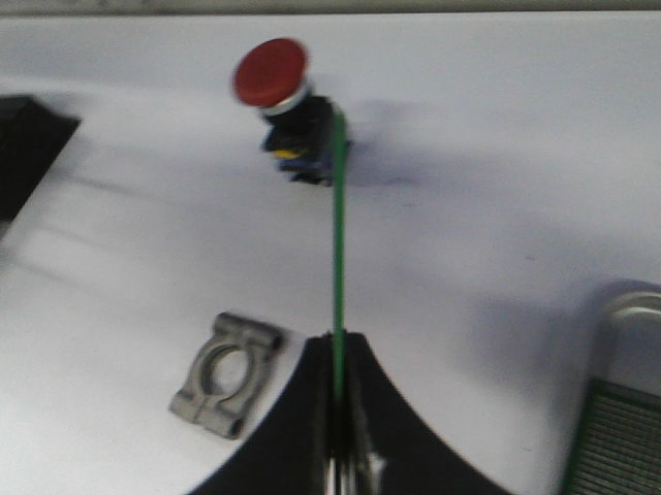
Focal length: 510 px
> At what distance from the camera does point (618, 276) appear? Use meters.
approximately 0.214 meters
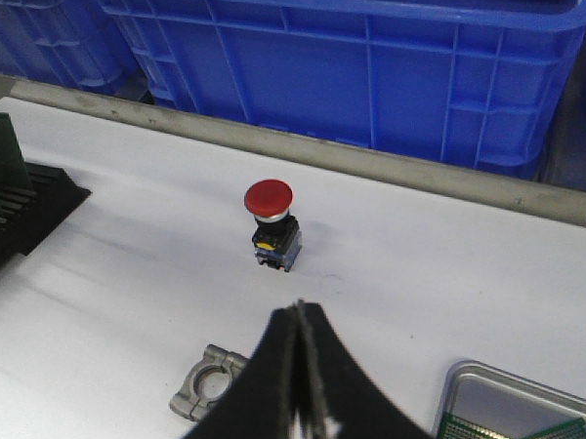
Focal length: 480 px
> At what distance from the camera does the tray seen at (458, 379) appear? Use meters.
approximately 0.333 meters
